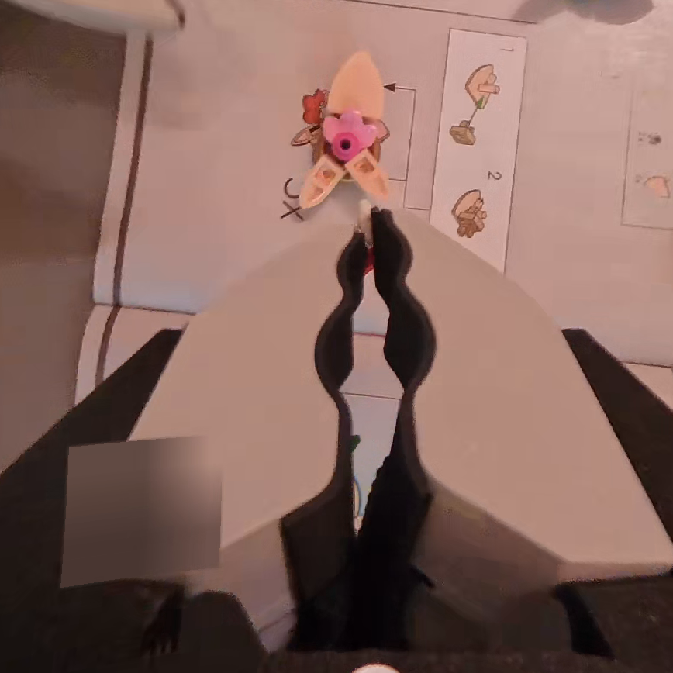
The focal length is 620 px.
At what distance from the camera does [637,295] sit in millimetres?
184

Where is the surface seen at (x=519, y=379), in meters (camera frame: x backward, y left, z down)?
(-0.085, -0.026, 0.005)

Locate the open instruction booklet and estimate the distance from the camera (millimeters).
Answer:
(563, 80), 181 millimeters

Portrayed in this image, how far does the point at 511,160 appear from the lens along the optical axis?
0.183 metres

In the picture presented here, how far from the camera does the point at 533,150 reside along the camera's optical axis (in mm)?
183

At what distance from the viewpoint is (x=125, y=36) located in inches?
7.35

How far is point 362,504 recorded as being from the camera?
19.3cm

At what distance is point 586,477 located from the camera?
0.073m

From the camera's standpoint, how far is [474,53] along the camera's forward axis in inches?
7.14

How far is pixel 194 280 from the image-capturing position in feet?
0.628
